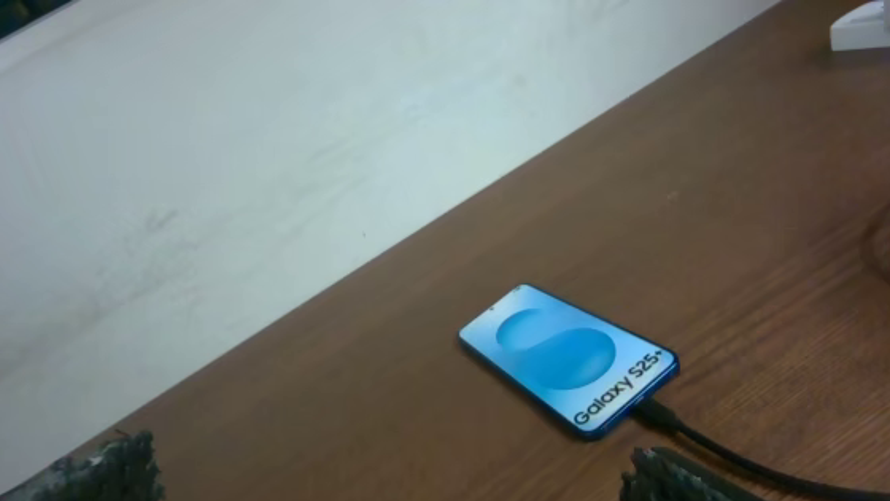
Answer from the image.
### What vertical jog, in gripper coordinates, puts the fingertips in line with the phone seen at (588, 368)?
Down by 0.116 m

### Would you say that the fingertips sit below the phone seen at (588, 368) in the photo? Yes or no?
Yes

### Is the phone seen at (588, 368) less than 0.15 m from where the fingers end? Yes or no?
No

